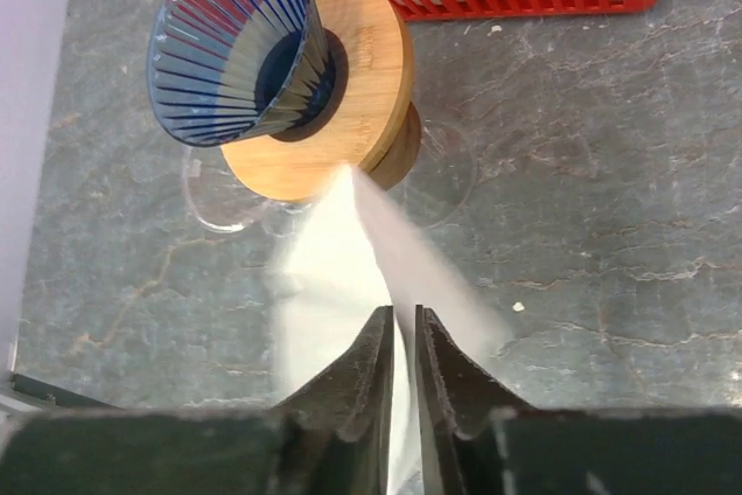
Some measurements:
1. My fingers vs the blue ribbed cone: how far apart, left to right?
8.5 cm to the left
2. How far in the gripper's pointing direction does the blue ribbed cone lie beyond the fingertips?
16.3 cm
